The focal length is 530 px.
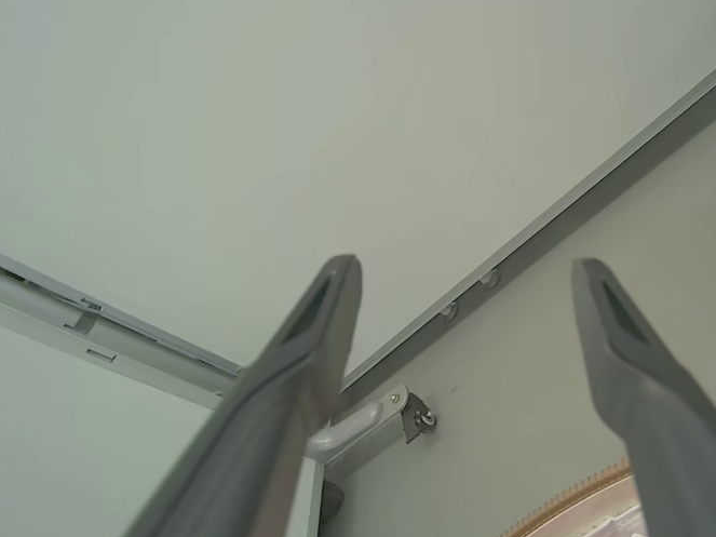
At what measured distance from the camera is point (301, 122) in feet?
2.068

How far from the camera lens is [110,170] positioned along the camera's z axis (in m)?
0.684

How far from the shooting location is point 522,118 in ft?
1.980

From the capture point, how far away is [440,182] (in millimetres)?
669

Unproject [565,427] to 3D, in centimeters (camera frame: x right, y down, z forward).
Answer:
(23.7, 18.3, 58.8)

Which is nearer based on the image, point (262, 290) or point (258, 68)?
point (258, 68)

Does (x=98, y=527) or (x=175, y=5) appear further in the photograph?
(x=98, y=527)

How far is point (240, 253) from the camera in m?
0.761

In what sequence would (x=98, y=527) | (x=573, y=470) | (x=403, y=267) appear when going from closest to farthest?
(x=573, y=470) → (x=98, y=527) → (x=403, y=267)

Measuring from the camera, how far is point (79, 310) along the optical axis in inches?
32.52

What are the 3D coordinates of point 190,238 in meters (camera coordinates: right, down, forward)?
(-0.219, -0.042, 0.748)

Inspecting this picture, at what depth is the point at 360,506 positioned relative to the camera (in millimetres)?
841

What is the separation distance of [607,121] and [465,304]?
37.9 centimetres

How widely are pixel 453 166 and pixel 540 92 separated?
14.1cm

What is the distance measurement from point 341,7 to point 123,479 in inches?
23.34

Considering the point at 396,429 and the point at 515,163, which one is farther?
the point at 396,429

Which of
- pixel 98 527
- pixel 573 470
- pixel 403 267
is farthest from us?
pixel 403 267

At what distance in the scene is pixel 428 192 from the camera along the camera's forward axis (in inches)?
26.79

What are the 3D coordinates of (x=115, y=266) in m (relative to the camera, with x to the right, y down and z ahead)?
(-0.327, -0.005, 0.783)

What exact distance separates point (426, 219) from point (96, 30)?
42.6cm

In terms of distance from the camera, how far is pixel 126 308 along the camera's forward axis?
2.733 feet

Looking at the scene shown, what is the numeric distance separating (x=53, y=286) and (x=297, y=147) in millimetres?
412

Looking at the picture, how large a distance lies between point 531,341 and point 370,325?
10.19 inches
